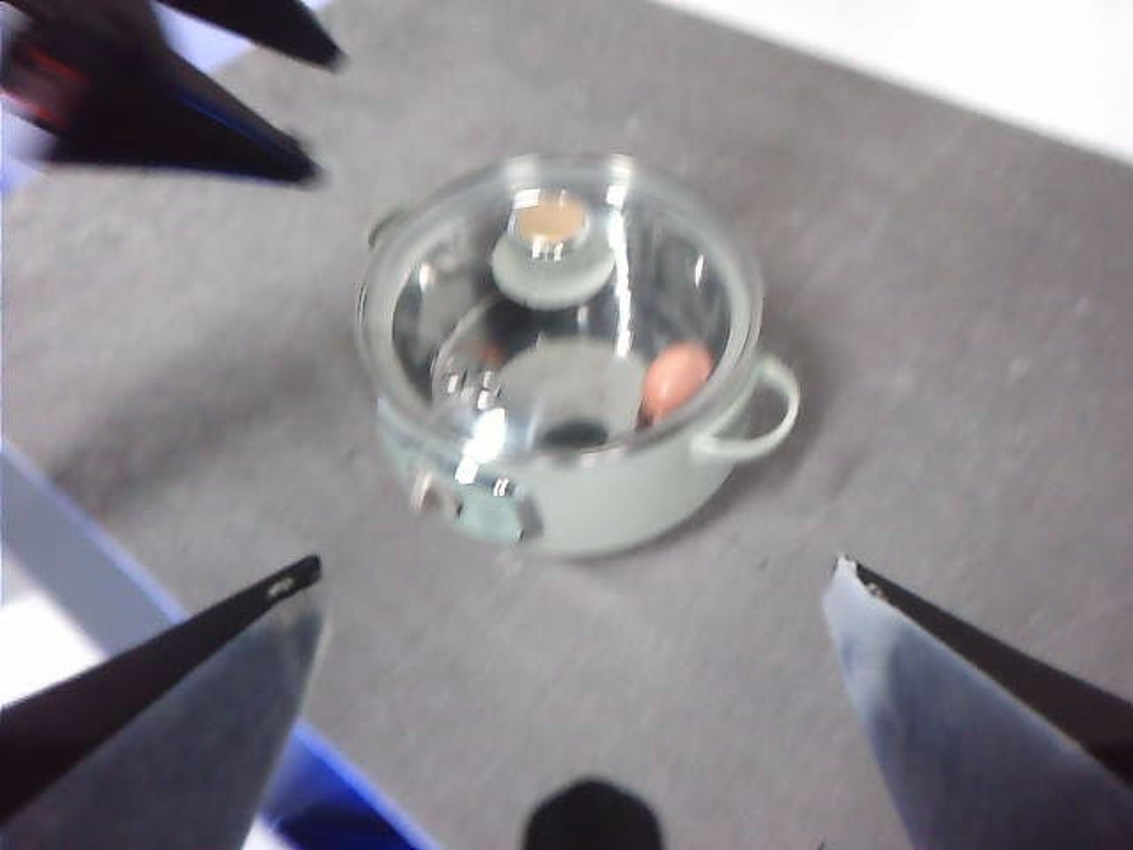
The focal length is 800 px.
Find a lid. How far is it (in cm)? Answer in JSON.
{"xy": [572, 337], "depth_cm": 60.4}
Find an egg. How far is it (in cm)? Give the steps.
Position in the image: (678, 372)
Edge pixels: (641, 410), (704, 347)
Span in the image = √((704 - 641)² + (410 - 347)²) = 89 px
Real span ≈ 5.8 cm
Depth = focal length × real span / span in the image = 800 × 5.8 / 89 = 52.1 cm
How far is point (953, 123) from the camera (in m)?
0.75
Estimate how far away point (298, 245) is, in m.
0.70
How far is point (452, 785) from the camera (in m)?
0.45
